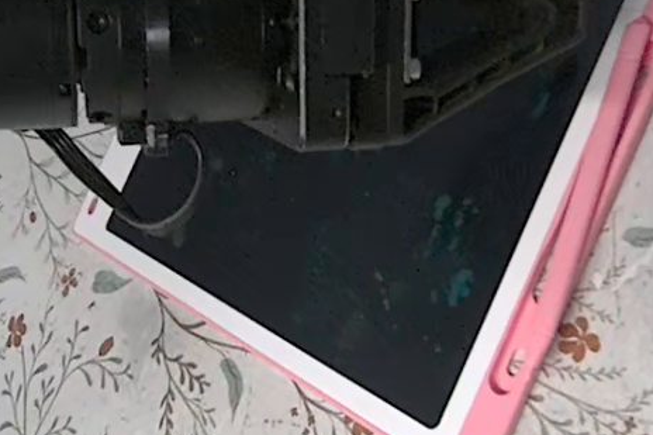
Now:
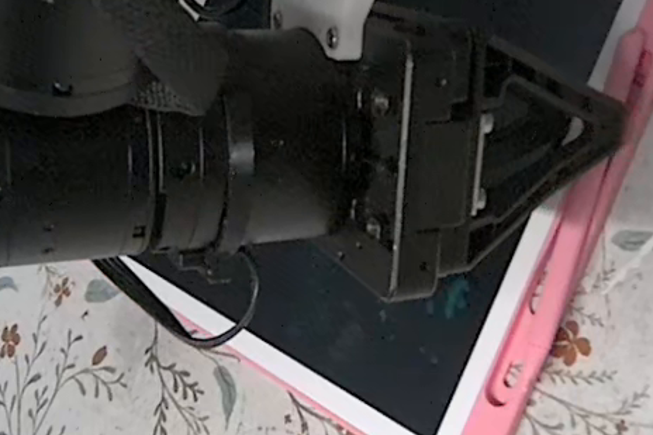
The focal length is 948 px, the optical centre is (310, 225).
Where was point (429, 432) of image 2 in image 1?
[432, 421]
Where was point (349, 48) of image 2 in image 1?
moved
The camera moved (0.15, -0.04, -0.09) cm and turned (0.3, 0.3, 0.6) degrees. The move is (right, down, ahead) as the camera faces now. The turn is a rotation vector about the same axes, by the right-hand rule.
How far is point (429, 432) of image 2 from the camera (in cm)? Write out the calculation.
Match in image 1: (432, 421)
Lens distortion: small, but non-square pixels can throw off triangulation
Depth by eye ~ 32.9 cm
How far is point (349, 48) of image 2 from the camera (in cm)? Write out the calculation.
Match in image 1: it moved, so can't triangulate
Depth by eye ~ 25.7 cm
